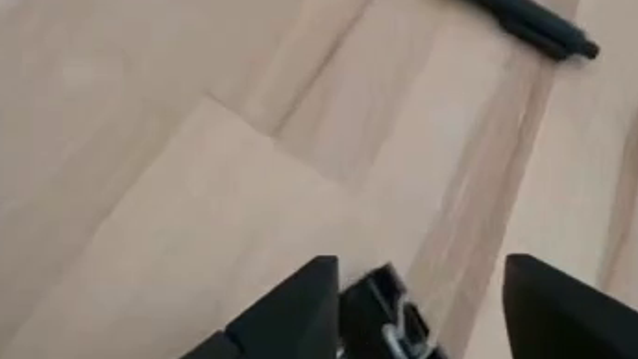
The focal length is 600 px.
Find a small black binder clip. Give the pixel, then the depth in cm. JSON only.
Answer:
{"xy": [392, 341], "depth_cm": 13.8}

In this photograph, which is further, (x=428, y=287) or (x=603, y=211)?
(x=603, y=211)

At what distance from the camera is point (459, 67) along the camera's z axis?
19.2 cm

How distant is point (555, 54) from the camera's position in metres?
0.21

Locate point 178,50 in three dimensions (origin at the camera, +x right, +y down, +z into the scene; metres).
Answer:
(-0.035, -0.032, 0.152)

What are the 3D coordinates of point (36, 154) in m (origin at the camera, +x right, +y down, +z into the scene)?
(-0.059, -0.005, 0.130)

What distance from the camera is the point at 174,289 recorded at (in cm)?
13.2

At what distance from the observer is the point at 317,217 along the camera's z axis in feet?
0.50

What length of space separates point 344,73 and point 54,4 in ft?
0.25

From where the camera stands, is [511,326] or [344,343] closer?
[511,326]

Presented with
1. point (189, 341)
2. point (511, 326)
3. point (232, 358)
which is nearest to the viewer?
point (232, 358)

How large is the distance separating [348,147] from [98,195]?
65 millimetres

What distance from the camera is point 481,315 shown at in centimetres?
16.2

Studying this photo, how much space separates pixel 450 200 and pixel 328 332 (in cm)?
9.0

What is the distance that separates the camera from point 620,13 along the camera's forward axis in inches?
9.68

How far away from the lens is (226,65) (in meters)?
0.16

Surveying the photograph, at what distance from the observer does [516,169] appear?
0.614ft

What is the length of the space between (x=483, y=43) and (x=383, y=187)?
0.07 meters
